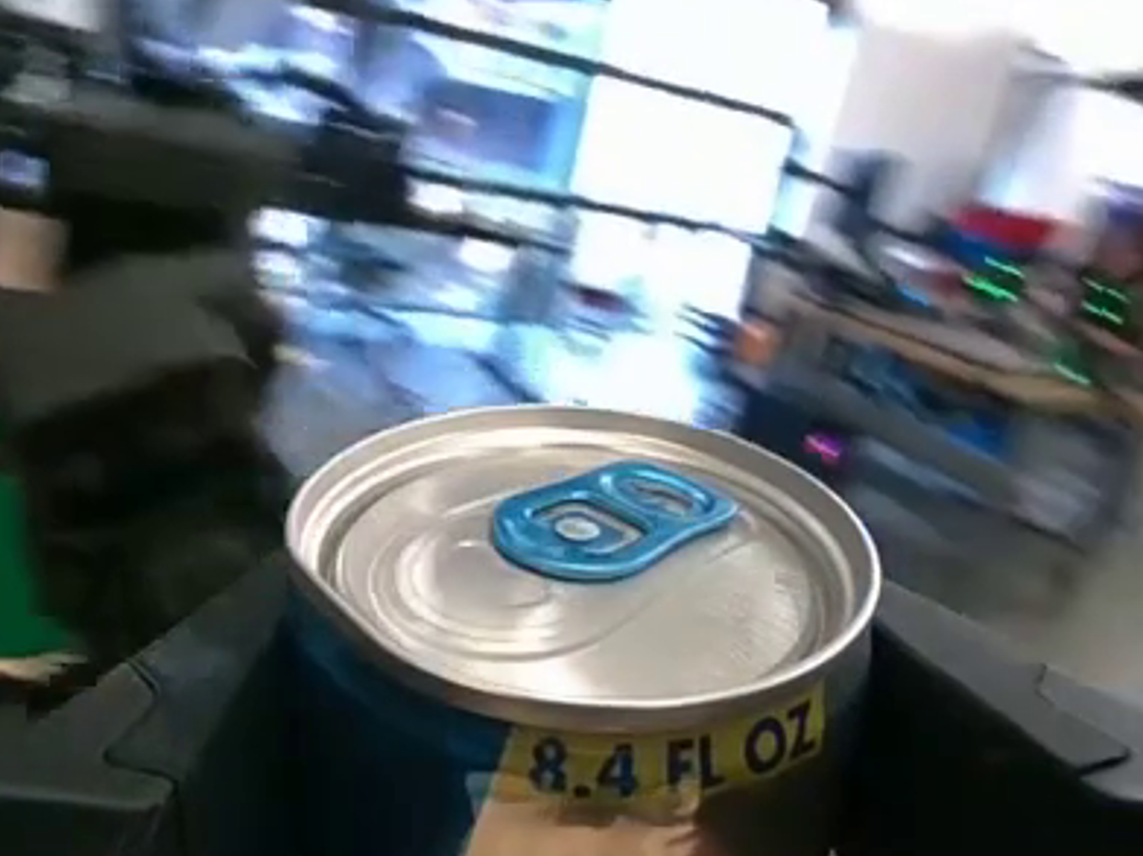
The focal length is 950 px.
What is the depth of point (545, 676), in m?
0.069
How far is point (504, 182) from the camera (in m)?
4.193
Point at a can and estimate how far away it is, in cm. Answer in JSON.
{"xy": [583, 612], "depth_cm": 7.6}
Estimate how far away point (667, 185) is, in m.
4.290
